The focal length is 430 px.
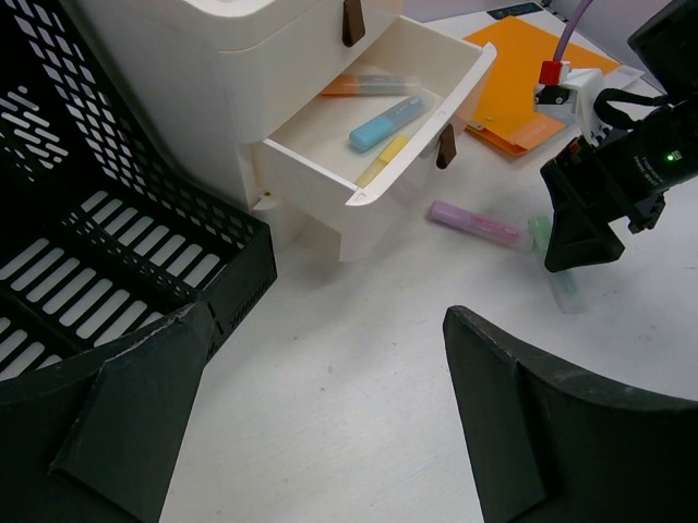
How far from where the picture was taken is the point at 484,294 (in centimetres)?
44.2

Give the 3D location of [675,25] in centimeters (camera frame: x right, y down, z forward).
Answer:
(21.8, -15.6, 27.7)

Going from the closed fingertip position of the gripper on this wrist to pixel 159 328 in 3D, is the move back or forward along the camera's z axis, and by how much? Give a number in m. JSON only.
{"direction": "back", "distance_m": 0.034}

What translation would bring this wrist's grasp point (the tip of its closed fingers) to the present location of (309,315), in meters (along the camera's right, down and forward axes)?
(-0.026, 0.032, 0.272)

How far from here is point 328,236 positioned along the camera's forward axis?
1.555ft

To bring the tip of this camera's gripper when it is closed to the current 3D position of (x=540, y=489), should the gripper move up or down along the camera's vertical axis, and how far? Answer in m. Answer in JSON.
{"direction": "down", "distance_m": 0.024}

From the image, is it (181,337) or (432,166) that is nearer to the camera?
(181,337)

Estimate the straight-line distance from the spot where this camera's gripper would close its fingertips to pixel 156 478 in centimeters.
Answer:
7.0

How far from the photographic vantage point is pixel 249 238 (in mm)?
403

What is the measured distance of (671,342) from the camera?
420 mm

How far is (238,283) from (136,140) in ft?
0.51

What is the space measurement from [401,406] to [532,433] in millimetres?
311

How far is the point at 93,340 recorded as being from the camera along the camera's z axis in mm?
396

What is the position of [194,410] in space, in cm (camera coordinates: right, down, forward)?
(-12.6, 12.5, 36.8)

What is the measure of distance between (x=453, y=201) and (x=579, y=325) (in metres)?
0.19

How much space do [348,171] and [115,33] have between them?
21.5 centimetres

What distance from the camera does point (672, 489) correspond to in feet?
0.17

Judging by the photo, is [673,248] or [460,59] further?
[673,248]

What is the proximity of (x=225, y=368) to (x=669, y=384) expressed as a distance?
413 millimetres

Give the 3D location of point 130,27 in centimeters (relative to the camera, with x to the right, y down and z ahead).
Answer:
(-14.8, -16.8, 29.8)

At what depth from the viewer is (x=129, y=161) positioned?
1.376 ft

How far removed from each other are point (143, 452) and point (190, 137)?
1.009 feet

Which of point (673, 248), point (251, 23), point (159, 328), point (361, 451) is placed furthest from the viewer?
point (673, 248)

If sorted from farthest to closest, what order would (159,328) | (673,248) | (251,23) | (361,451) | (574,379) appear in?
(673,248), (361,451), (251,23), (159,328), (574,379)

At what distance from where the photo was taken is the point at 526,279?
45.4 centimetres

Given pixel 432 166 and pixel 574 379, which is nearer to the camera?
pixel 574 379

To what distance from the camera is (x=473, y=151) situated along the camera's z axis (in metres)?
0.56
